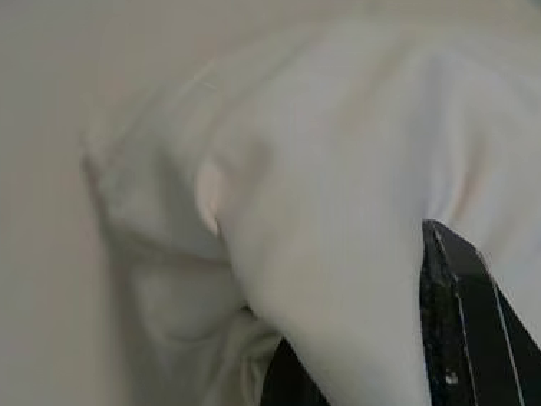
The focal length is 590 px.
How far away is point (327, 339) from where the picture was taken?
0.072 meters

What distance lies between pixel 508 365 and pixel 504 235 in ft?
0.170

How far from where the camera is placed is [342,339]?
7.2cm

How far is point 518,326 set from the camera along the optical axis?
7.5cm

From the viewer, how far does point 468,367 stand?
0.226 ft

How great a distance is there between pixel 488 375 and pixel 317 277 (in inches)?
0.94

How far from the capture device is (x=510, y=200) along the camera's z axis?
0.121m

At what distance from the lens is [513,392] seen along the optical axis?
6.7 cm

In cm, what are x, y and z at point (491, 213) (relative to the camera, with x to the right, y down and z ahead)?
(4.6, 0.2, 12.0)

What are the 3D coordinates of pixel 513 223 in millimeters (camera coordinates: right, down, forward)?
(50, 4, 118)

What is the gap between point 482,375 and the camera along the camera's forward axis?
68mm

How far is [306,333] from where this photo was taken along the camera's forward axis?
0.073 meters

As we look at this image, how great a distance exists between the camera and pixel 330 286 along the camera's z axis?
0.253 ft

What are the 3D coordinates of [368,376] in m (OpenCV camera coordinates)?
(0.011, 0.020, 0.069)
